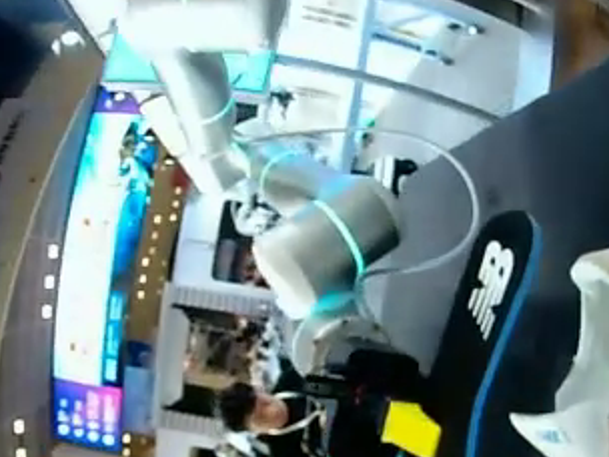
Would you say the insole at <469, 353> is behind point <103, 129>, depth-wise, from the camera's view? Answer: nope
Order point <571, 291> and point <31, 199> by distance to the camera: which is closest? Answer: point <571, 291>
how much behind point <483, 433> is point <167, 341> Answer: 19.3 feet
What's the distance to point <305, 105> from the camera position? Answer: 14.4 feet
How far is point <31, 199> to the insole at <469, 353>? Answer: 19.7 feet
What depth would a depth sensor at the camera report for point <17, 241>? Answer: 15.6 feet
